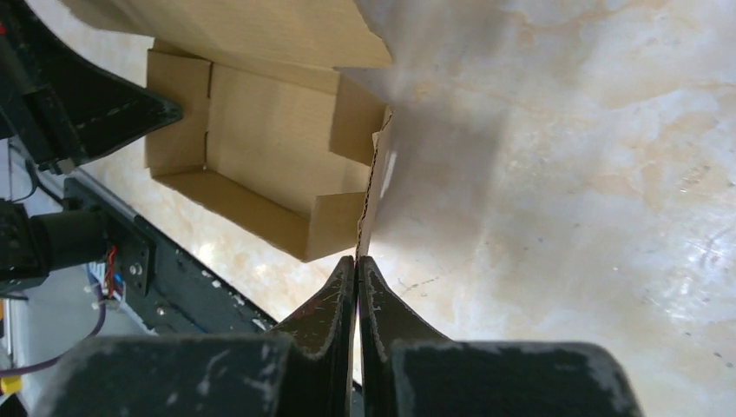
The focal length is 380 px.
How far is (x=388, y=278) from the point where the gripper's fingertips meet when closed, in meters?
0.104

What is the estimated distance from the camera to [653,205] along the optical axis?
167 millimetres

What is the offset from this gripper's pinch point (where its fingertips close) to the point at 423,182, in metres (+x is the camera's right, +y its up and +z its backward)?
(0.037, 0.038, -0.076)

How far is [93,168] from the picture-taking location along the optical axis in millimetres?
453

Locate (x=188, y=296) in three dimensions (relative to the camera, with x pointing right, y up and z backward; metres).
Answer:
(-0.181, -0.086, -0.376)

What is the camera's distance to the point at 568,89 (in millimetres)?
177

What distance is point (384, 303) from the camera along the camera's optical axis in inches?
3.75

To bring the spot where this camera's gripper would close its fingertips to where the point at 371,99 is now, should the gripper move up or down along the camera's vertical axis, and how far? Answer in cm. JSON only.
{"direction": "up", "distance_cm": 8.1}

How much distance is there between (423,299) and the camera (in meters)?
0.238

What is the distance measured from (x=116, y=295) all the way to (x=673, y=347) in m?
0.543

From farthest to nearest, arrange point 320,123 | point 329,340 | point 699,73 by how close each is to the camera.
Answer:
point 320,123 → point 699,73 → point 329,340

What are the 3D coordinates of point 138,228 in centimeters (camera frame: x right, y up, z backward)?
(-25.3, -1.9, -41.0)

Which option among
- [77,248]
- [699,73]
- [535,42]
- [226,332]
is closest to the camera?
[699,73]

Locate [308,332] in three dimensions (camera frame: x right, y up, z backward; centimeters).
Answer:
(-1.2, -2.5, -7.6)

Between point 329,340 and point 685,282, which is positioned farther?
point 685,282

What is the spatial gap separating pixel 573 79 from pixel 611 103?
0.067ft

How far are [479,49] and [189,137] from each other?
0.230m

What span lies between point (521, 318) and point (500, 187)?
0.241ft

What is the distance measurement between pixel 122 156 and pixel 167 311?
6.94 inches

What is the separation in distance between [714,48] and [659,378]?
0.483 ft

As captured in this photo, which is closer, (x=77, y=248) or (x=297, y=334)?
(x=297, y=334)

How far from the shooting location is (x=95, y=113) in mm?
240

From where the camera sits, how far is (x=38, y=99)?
206 millimetres

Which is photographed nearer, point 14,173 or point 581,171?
point 581,171

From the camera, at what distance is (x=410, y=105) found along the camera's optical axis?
221 millimetres

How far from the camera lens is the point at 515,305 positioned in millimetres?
207

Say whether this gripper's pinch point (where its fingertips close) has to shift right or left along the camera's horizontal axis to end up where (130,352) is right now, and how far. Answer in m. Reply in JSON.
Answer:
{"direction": "left", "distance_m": 0.017}
